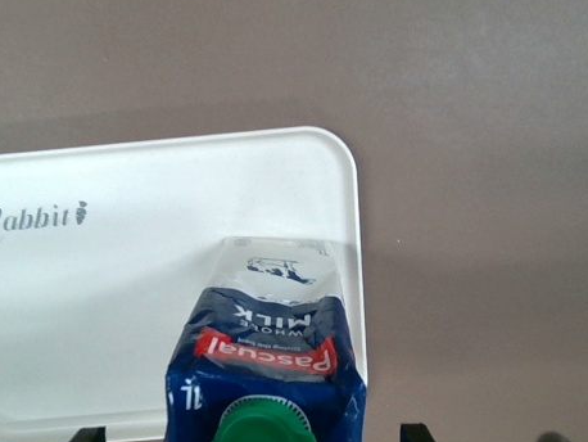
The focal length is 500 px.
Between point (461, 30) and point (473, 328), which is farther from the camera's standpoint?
point (473, 328)

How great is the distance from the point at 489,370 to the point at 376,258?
0.128 meters

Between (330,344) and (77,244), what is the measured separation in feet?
0.755

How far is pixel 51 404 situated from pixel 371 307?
0.256m

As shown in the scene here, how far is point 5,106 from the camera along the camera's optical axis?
337 millimetres

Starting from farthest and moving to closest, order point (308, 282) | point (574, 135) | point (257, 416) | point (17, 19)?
point (574, 135) → point (17, 19) → point (308, 282) → point (257, 416)

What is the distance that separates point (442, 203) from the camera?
359mm

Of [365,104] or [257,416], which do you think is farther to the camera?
[365,104]

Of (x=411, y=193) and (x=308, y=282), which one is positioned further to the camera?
(x=411, y=193)

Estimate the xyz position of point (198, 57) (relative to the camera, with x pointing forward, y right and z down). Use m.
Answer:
(0.337, -0.064, -0.109)

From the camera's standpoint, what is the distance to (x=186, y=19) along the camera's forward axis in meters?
0.334

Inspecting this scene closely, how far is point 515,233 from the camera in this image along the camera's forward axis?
363mm

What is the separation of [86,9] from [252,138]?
136mm

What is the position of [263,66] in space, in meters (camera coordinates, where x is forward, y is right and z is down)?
(0.340, -0.020, -0.103)

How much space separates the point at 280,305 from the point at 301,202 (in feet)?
0.409

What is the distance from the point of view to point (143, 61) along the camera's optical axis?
0.336m

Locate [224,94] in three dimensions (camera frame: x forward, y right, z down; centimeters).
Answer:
(34.2, -4.8, -8.5)

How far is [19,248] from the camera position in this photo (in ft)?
1.147

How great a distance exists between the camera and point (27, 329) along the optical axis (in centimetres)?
35.9

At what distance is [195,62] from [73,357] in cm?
23.3

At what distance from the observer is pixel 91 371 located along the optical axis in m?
0.366

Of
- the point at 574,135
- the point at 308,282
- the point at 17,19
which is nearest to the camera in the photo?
the point at 308,282

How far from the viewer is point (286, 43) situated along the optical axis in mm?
338
